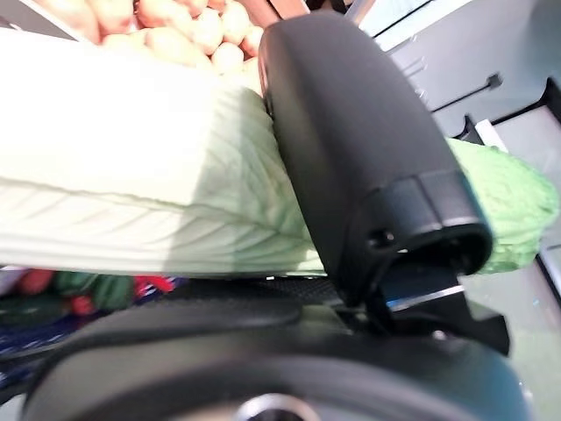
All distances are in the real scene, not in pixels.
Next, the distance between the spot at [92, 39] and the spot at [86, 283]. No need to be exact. It comes to 39 cm.
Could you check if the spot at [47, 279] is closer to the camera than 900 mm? yes
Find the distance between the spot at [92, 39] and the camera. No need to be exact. About 31 cm.
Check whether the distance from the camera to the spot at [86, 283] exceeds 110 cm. no
